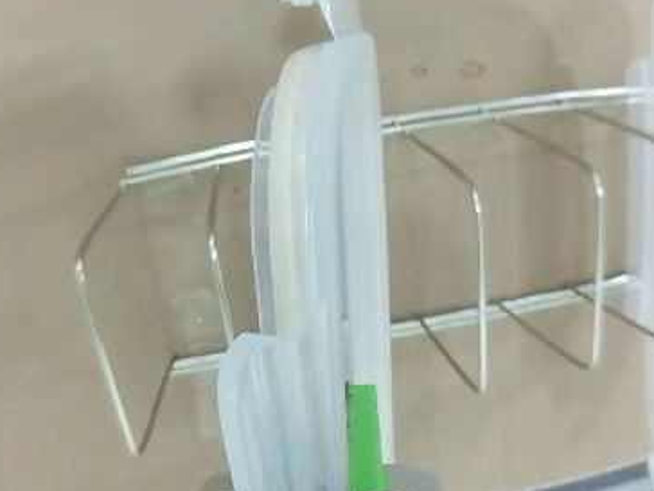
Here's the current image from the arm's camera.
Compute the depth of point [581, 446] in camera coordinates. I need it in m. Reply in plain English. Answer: Along the camera's viewing axis, point [581, 446] is 0.329 m out.
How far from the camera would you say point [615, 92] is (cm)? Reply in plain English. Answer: The z-distance from the camera to point [615, 92] is 27.2 cm.
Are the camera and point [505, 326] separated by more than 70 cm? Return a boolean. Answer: false
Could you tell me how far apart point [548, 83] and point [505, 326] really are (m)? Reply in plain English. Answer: A straight line from point [548, 83] to point [505, 326] would be 0.114 m long.
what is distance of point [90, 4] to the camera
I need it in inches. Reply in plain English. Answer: Seen from the camera, point [90, 4] lies at a depth of 9.4 in.
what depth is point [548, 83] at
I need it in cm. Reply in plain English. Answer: Seen from the camera, point [548, 83] lies at a depth of 26.8 cm.
